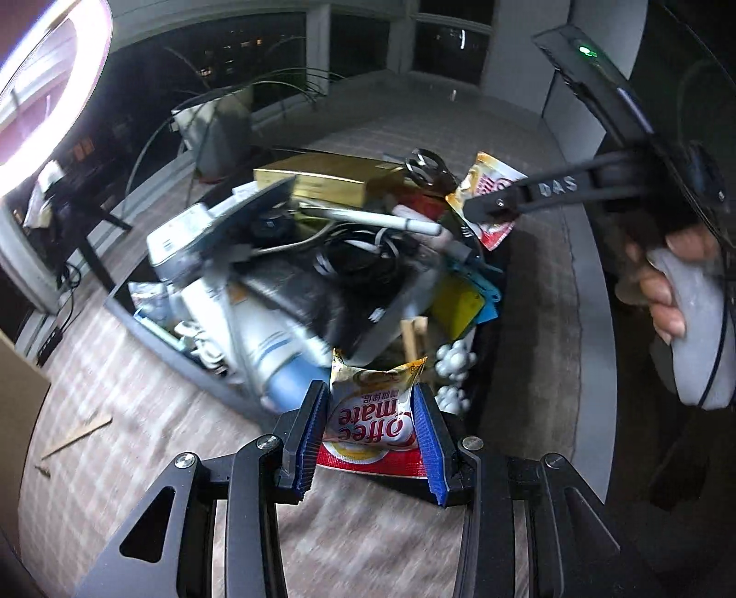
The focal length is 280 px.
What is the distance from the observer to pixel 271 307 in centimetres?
18.0

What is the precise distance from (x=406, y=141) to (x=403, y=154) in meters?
0.07

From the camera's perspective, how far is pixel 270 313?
0.18 meters

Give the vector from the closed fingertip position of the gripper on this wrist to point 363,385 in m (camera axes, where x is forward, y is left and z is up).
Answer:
(-0.013, 0.002, 0.004)

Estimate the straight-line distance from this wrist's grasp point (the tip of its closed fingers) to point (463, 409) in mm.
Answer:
64

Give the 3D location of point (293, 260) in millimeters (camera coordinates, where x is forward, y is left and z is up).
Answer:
(192, 52, 36)

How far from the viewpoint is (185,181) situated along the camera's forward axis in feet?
1.32

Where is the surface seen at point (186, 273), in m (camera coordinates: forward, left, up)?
(0.195, 0.148, 0.031)

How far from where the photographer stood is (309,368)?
0.17 metres

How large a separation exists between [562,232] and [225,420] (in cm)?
53.2

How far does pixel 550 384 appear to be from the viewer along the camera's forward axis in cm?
23.4

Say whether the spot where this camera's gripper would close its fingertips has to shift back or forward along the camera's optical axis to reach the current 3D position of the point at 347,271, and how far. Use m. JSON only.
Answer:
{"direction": "forward", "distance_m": 0.046}

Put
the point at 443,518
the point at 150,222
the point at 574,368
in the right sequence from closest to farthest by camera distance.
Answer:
the point at 443,518 < the point at 574,368 < the point at 150,222

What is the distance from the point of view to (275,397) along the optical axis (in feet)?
0.52

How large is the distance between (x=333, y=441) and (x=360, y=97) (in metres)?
0.93

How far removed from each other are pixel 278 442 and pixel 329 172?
0.741ft

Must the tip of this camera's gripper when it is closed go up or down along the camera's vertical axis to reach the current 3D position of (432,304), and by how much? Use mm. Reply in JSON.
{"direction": "up", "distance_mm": 40}

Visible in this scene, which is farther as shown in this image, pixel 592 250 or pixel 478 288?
pixel 592 250

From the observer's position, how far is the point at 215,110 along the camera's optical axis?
0.29 metres

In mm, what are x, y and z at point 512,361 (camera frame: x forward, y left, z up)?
(247, -140, -48)

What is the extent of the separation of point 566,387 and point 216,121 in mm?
562

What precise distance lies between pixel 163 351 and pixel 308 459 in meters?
0.18

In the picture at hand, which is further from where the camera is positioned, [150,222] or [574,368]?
[150,222]

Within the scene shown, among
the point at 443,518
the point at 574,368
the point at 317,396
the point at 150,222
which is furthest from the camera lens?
the point at 150,222

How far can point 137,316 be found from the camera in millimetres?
195

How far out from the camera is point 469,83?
98.4 centimetres

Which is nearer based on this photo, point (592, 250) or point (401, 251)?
point (401, 251)
